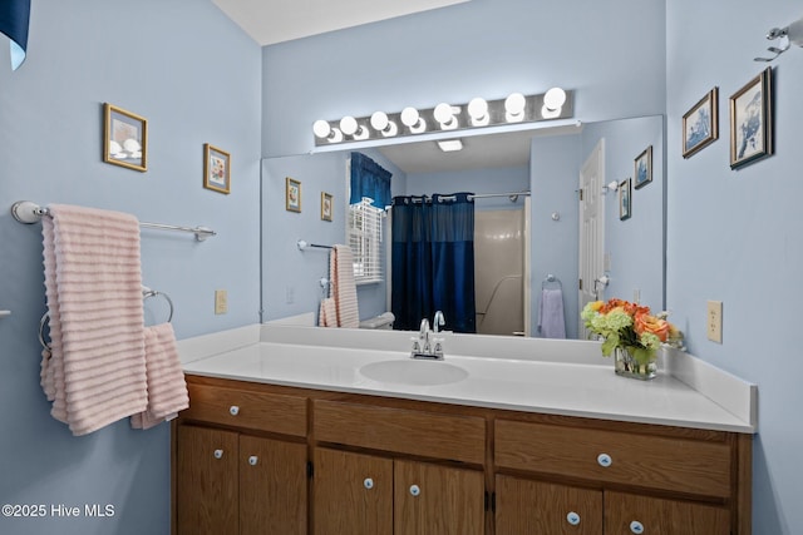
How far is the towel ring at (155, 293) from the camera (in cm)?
145.0
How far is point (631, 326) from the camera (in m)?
1.352
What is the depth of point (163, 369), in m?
1.404
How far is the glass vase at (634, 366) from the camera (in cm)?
138.3
